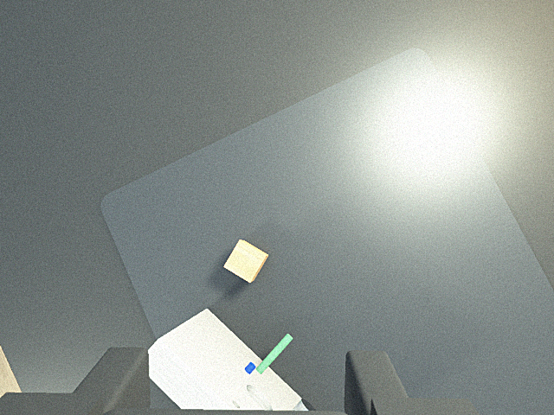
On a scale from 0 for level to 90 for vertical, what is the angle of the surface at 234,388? 90°
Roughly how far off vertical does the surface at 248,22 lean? 90°
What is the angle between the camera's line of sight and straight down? 6°
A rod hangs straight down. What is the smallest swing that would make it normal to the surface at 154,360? 0°
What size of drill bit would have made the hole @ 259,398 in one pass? 32mm
